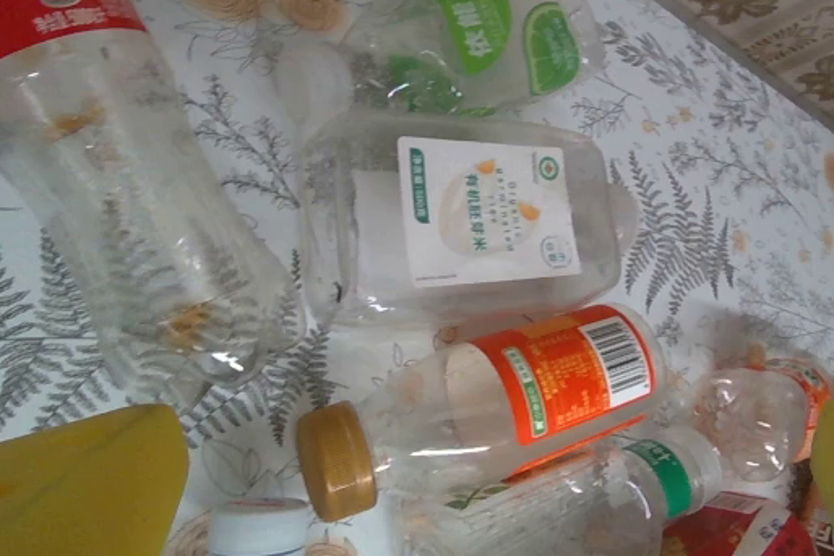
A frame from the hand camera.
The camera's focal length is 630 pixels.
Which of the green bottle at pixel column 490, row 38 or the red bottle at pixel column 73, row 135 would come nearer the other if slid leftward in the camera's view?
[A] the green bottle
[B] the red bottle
A

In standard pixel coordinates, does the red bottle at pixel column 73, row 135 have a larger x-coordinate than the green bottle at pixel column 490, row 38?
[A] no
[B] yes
A

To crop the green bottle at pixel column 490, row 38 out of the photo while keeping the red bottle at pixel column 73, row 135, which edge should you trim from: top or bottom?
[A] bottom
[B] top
B

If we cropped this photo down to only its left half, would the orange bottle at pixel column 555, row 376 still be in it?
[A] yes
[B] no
B

